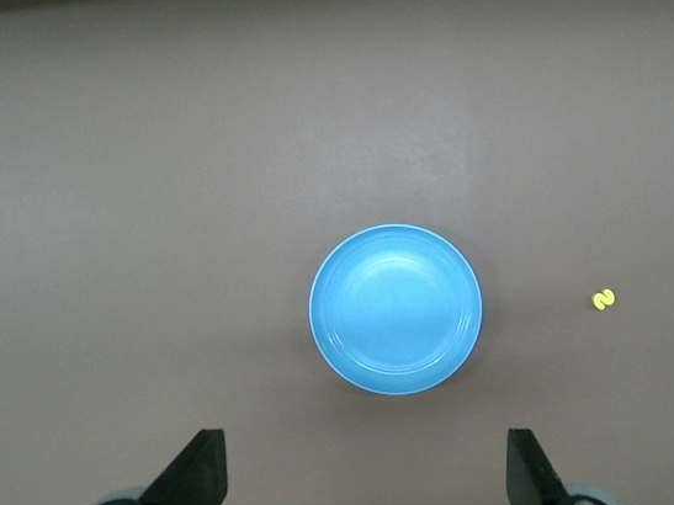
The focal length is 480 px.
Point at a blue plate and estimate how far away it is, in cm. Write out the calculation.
Location: (396, 299)
Edge pixels: (309, 309), (481, 309)
Span in the image = 481 - 309 = 172 px
True span ≈ 19.6 cm
Distance = focal length · true span / span in the image = 480 · 19.6 / 172 = 54.7 cm
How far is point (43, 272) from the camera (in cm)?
56.9
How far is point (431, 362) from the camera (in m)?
0.56
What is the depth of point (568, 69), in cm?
55.2
